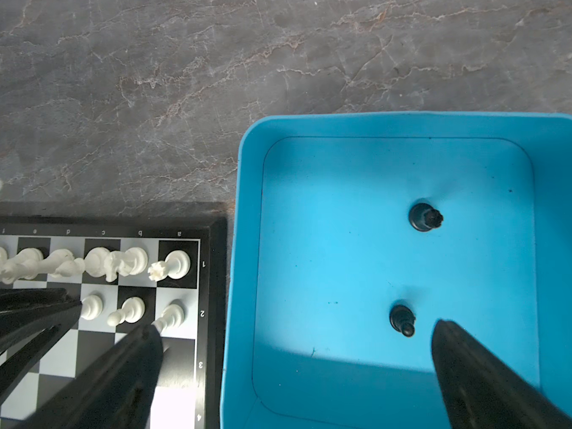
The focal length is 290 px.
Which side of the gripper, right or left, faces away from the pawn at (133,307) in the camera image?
right
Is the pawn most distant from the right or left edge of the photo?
right
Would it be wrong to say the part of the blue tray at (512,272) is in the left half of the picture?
yes
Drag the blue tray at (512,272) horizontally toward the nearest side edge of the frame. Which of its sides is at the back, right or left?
left
